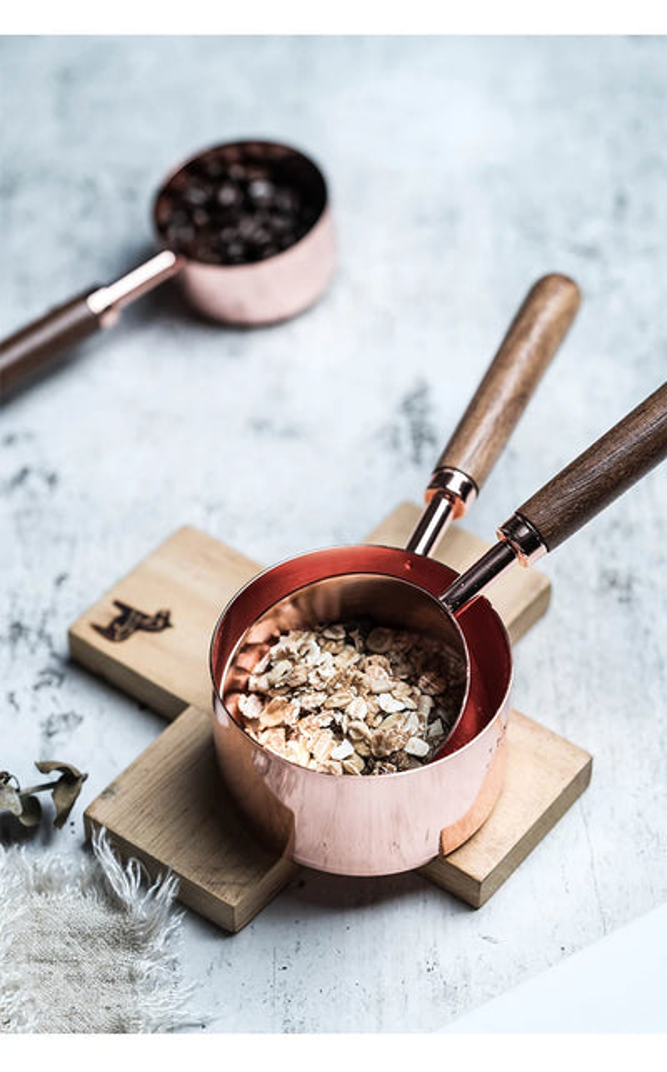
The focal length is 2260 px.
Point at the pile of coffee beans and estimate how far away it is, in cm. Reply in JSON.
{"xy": [239, 204], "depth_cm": 77.8}
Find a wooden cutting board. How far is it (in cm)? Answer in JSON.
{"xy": [184, 759], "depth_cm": 62.5}
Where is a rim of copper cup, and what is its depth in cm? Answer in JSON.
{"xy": [412, 584], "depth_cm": 61.1}
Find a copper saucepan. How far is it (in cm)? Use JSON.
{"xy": [330, 581], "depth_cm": 62.1}
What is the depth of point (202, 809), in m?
0.613
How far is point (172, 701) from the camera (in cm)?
64.6
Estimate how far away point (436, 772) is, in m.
0.568
